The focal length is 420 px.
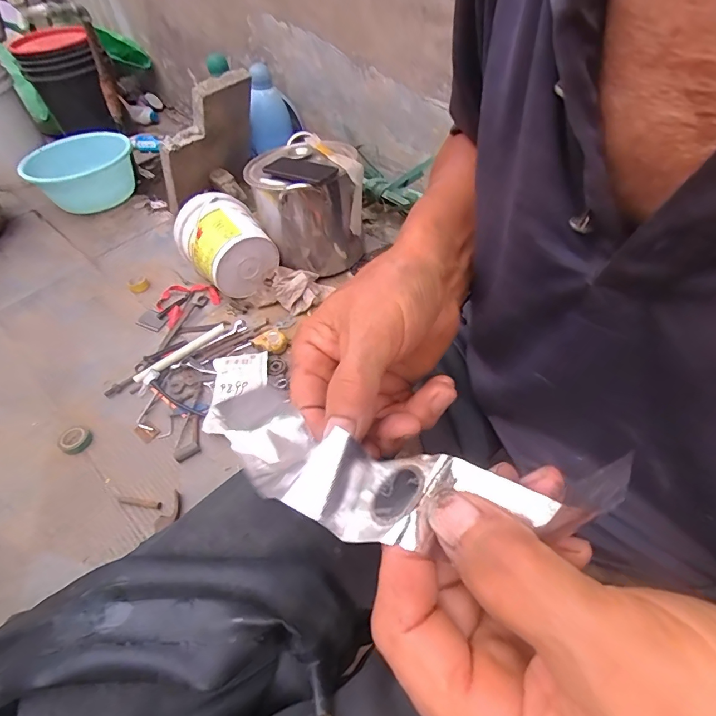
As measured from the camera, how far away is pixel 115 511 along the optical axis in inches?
28.70

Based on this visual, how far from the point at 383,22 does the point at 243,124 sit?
50.5cm

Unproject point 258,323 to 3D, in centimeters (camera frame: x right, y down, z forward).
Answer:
(-24.1, -8.4, 103.1)

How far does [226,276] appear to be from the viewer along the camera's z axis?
3.310 feet

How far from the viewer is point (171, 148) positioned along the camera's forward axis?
116.3cm

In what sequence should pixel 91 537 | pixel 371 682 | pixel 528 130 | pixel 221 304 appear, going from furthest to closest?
pixel 221 304, pixel 91 537, pixel 371 682, pixel 528 130

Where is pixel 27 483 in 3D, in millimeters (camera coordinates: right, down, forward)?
(-603, 229, 774)

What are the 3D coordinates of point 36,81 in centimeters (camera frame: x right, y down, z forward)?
(-100.5, -86.6, 132.6)

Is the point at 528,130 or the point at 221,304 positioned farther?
the point at 221,304

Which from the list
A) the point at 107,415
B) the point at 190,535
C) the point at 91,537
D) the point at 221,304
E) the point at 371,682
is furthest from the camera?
the point at 221,304

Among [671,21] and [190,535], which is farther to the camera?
[190,535]

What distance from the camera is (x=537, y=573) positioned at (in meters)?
0.10

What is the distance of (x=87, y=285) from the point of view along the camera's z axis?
1159 millimetres

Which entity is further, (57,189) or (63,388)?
(57,189)

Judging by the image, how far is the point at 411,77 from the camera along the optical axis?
3.511 ft

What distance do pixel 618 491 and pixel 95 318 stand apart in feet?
3.94

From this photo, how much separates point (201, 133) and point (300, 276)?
54.7cm

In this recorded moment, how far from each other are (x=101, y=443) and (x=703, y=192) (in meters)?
0.95

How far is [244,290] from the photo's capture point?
108.1 cm

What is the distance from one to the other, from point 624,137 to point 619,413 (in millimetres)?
119

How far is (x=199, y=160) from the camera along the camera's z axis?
1.27 m

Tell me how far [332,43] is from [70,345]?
99.3cm

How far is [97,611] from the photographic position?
0.632 ft
